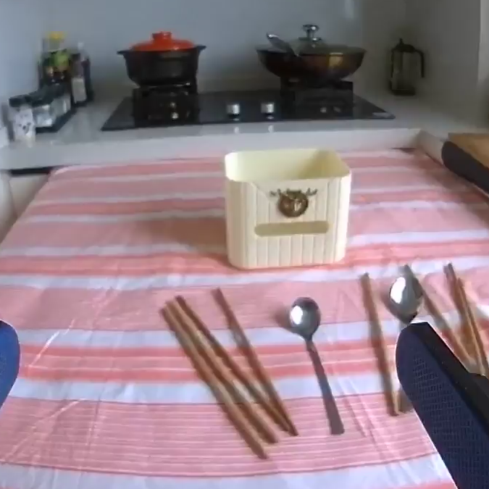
If you measured from the camera, would the striped cloth or the box located at [288, 200] be closer?
Answer: striped cloth
Do you know how wide the box located at [288, 200] is (cm)?
Answer: 15.9
distance from camera to the spoon located at [304, 314] (cm)?
Answer: 47.2
